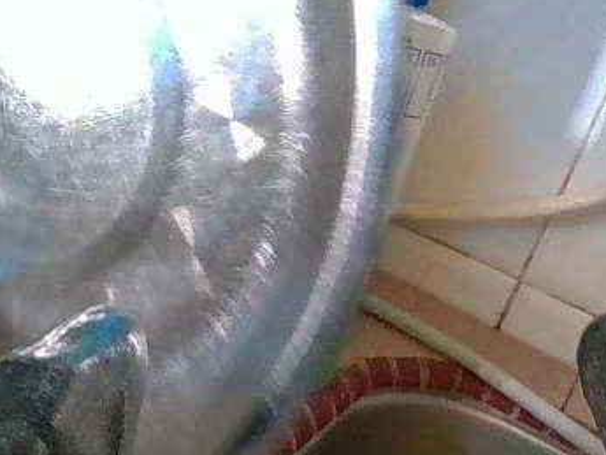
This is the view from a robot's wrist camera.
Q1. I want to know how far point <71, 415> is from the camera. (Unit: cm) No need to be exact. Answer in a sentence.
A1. The depth of point <71, 415> is 7 cm.

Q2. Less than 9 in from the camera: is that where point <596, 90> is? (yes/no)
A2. No

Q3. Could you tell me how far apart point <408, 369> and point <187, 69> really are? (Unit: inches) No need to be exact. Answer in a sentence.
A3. Going straight from point <408, 369> to point <187, 69> covers 11 in.

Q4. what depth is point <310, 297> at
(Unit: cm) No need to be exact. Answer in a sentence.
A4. From where the picture was taken, point <310, 297> is about 10 cm away.

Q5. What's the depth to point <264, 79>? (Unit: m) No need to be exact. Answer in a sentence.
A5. In camera coordinates, point <264, 79> has a depth of 0.12 m.

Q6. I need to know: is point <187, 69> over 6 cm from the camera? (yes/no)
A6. Yes

